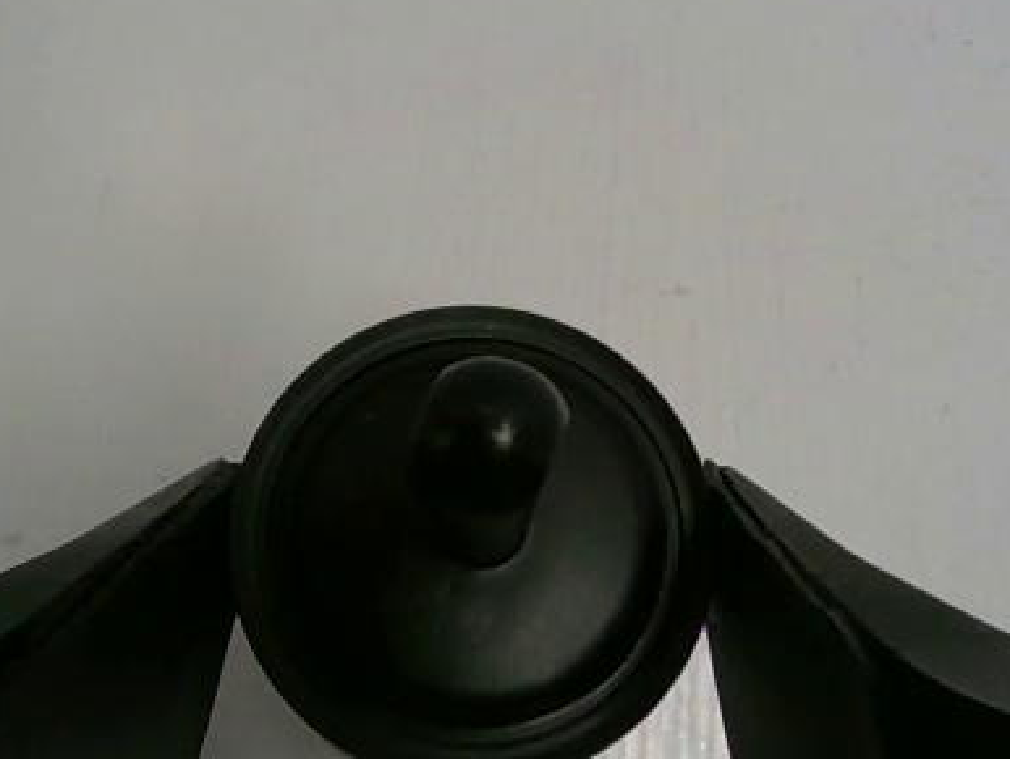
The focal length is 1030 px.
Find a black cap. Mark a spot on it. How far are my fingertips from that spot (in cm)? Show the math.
Where the fingertips would meet: pixel (470, 491), depth ≈ 14.9 cm
Black cap: pixel (474, 590), depth ≈ 12.3 cm
Ahead = object depth − fingertip depth = 12.3 − 14.9 = -2.6 cm
Right of the fingertips ≈ 0.2 cm
Down from the fingertips ≈ 0.9 cm
Total distance = √(ahead² + right² + down²) = √((-2.6)² + 0.2² + 0.9²) = 2.8 cm
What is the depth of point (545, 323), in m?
0.135
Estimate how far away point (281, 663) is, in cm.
12.3
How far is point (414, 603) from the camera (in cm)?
12.3
